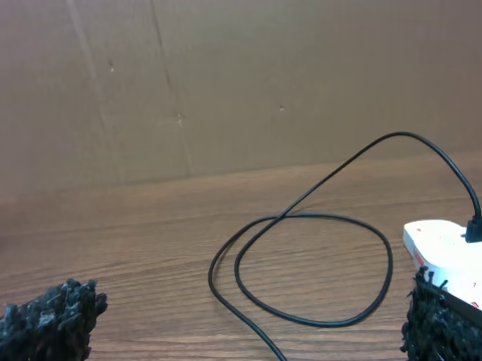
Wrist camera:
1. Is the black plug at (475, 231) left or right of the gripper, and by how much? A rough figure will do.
0.19 meters to the right.
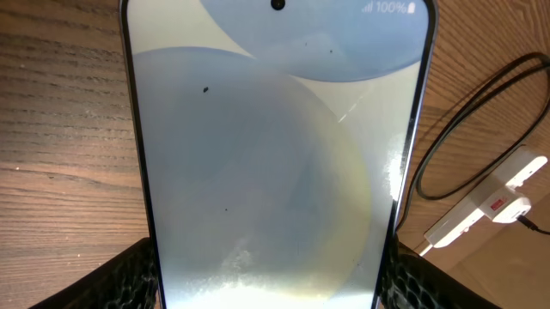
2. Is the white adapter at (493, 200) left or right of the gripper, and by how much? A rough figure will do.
0.31 meters to the right.
